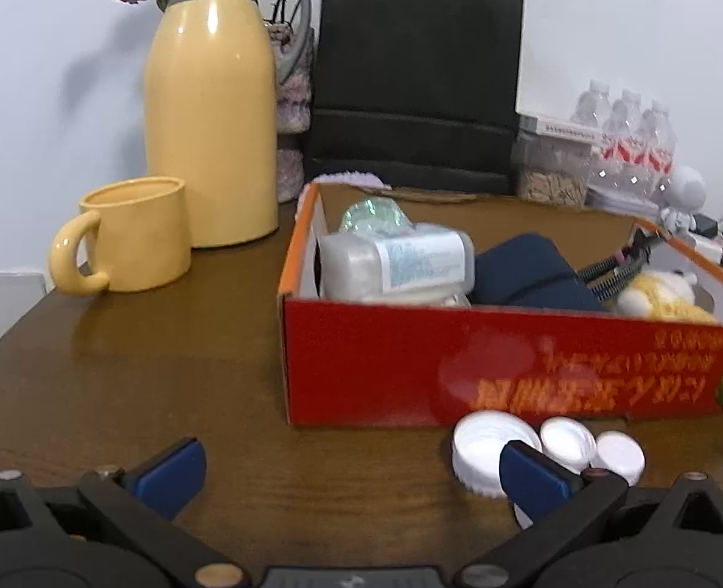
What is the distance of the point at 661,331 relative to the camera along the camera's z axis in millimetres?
187

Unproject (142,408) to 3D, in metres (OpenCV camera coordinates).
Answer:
(-0.116, 0.058, 0.213)

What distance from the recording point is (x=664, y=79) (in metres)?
0.569

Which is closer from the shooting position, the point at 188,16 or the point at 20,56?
the point at 188,16

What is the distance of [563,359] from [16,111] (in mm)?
894

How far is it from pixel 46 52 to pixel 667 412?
931 millimetres

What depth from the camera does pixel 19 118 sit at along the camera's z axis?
0.597m

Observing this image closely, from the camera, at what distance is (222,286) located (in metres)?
0.347

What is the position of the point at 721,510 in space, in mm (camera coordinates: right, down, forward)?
(76, 43, 64)

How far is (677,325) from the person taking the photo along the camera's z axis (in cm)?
18.6

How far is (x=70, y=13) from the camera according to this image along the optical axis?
1.730 ft

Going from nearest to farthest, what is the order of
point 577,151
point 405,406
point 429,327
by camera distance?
point 429,327
point 405,406
point 577,151

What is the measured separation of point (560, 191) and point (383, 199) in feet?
1.043

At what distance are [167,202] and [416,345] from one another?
243mm

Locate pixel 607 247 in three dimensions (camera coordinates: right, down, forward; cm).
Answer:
(24.6, -5.1, 40.6)

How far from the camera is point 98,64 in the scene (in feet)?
1.878

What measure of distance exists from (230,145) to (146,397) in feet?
0.839

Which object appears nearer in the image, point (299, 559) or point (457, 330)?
point (299, 559)

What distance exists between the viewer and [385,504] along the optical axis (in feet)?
0.560

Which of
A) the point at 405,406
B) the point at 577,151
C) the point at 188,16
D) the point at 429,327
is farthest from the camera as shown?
the point at 577,151

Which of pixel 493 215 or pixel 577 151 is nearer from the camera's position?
pixel 493 215

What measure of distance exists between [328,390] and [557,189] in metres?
0.478

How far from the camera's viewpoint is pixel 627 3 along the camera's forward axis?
52.0 cm
